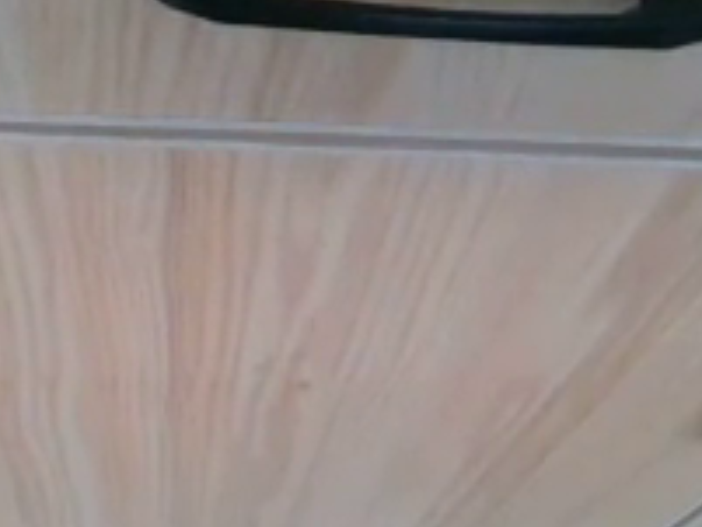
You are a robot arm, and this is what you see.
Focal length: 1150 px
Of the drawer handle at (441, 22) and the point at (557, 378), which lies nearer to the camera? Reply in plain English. Out of the drawer handle at (441, 22) and the point at (557, 378), closest to the camera is the drawer handle at (441, 22).
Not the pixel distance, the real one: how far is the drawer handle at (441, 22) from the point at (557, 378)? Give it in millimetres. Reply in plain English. The point at (557, 378) lies at a distance from the drawer handle at (441, 22) of about 230 millimetres.
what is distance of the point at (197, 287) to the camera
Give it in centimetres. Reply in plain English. The estimated depth of the point at (197, 287) from the camera is 37 centimetres.
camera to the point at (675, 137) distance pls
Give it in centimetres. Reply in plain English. The camera sees the point at (675, 137) at a depth of 31 centimetres.
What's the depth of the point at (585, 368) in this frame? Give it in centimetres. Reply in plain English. The range from the camera to the point at (585, 368) is 44 centimetres.
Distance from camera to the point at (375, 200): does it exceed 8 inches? yes
